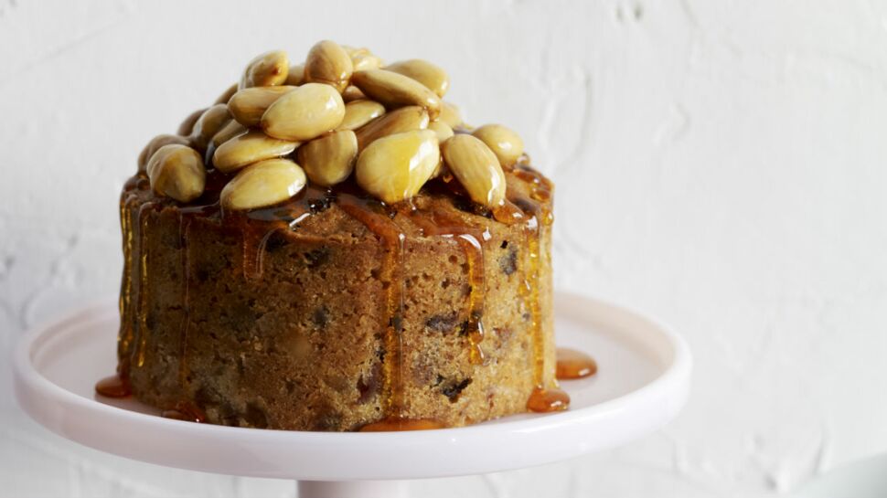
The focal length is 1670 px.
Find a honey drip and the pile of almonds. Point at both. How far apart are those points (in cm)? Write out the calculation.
Honey drip: at (531, 278), depth ≈ 47.5 cm
Pile of almonds: at (331, 133), depth ≈ 45.8 cm
Gap across the image ≈ 6.9 cm
Depth gap = 47.5 - 45.8 = 1.7 cm
Straight-line distance = sqrt(gap across the image^2 + depth gap^2) = sqrt(6.9^2 + 1.7^2) = 7.1 cm
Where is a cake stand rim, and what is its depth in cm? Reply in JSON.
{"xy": [369, 447], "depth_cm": 41.4}
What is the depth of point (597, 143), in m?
0.628
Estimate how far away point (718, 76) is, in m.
0.624
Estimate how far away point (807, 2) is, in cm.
61.7
